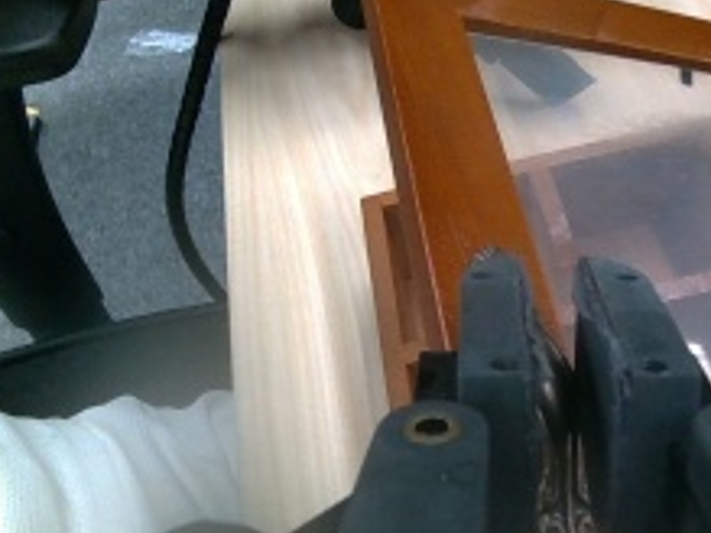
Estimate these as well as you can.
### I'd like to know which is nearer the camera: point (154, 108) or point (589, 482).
Point (589, 482).

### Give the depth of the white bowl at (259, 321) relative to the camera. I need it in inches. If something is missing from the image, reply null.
null

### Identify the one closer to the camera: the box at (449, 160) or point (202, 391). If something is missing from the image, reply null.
The box at (449, 160).

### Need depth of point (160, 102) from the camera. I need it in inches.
57 in.

